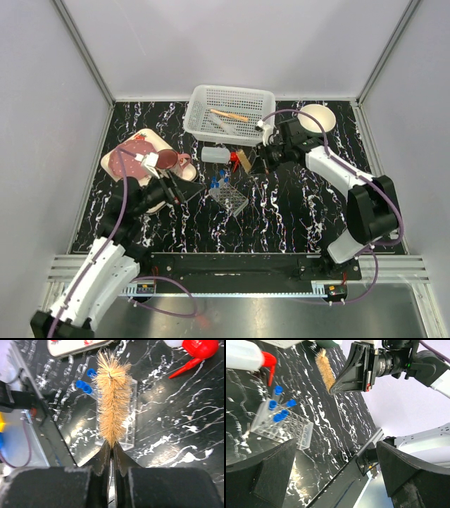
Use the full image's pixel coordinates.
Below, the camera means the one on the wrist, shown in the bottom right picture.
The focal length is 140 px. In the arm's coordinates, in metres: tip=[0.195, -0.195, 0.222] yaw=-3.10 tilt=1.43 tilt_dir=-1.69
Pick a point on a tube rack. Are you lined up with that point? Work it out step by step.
Tube rack: pixel (283, 429)
Spot straight below the gripper: (256, 467)
Gap right in the picture ~ 0.038 m
Gap up in the picture ~ 0.099 m
Picture right, in the arm's axes = (cos(yaw), sin(yaw)) = (cos(-3.10), sin(-3.10)) = (-0.999, -0.042)
Picture up, in the arm's axes = (-sin(yaw), cos(yaw)) = (0.042, -0.999)
Move = gap right * picture right + gap up * picture up = 0.038 * (-0.999, -0.042) + 0.099 * (0.042, -0.999) = (-0.034, -0.100) m
New position = tip + move = (0.195, -0.195) + (-0.034, -0.100) = (0.161, -0.295) m
Distance to move = sqrt((-0.034)**2 + (-0.100)**2) = 0.106 m
Lined up (within 0.02 m)? 0.106 >= 0.02, so no
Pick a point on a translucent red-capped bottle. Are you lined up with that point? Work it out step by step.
Translucent red-capped bottle: pixel (243, 354)
Spot straight below the gripper: (256, 467)
Gap right in the picture ~ -0.101 m
Gap up in the picture ~ 0.200 m
Picture right, in the arm's axes = (cos(yaw), sin(yaw)) = (cos(-3.10), sin(-3.10)) = (-0.999, -0.042)
Picture up, in the arm's axes = (-sin(yaw), cos(yaw)) = (0.042, -0.999)
Move = gap right * picture right + gap up * picture up = -0.101 * (-0.999, -0.042) + 0.200 * (0.042, -0.999) = (0.109, -0.196) m
New position = tip + move = (0.195, -0.195) + (0.109, -0.196) = (0.304, -0.391) m
Distance to move = sqrt(0.109**2 + (-0.196)**2) = 0.224 m
Lined up (within 0.02 m)? 0.224 >= 0.02, so no
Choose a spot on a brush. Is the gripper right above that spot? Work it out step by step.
Brush: pixel (325, 369)
Spot straight below the gripper: (256, 467)
Gap right in the picture ~ 0.023 m
Gap up in the picture ~ 0.182 m
Picture right, in the arm's axes = (cos(yaw), sin(yaw)) = (cos(-3.10), sin(-3.10)) = (-0.999, -0.042)
Picture up, in the arm's axes = (-sin(yaw), cos(yaw)) = (0.042, -0.999)
Move = gap right * picture right + gap up * picture up = 0.023 * (-0.999, -0.042) + 0.182 * (0.042, -0.999) = (-0.015, -0.183) m
New position = tip + move = (0.195, -0.195) + (-0.015, -0.183) = (0.180, -0.378) m
Distance to move = sqrt((-0.015)**2 + (-0.183)**2) = 0.184 m
Lined up (within 0.02 m)? 0.184 >= 0.02, so no
